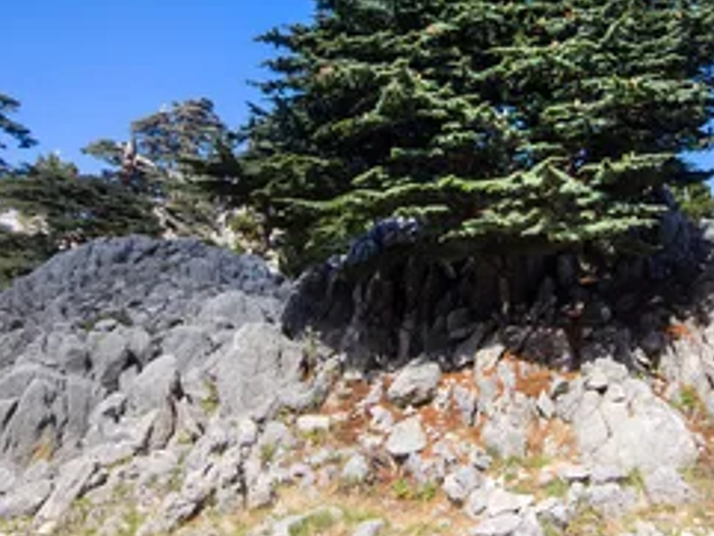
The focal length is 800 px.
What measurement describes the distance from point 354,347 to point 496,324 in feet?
12.2

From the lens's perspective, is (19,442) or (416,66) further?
(19,442)

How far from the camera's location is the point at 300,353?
2072 centimetres

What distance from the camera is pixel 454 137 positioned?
1555 cm

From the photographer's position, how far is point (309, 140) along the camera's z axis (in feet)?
62.9

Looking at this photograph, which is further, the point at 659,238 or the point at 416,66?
the point at 659,238

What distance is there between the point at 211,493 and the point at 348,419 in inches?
127

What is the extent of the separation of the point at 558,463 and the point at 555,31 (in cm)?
879

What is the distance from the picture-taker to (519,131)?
15516 mm

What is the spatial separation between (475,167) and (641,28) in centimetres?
457

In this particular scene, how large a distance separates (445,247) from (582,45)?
5599 millimetres

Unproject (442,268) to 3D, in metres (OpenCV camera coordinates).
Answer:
(2.31, -0.05, 20.86)

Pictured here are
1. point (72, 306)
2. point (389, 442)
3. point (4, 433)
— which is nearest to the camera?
point (389, 442)

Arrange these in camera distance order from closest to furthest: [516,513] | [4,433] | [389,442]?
[516,513]
[389,442]
[4,433]

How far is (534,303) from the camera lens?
1909 cm

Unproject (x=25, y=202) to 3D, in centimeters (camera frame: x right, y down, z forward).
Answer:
(-1656, -358, 4391)

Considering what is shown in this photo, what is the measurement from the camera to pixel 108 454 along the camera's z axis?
1903 centimetres

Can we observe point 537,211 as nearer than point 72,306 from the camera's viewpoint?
Yes

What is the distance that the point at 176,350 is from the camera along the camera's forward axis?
22.0 metres

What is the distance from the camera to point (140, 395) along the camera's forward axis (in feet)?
67.9

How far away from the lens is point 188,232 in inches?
1897

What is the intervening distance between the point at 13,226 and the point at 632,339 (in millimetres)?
40635

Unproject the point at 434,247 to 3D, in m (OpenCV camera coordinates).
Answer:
(1.86, -0.53, 18.62)
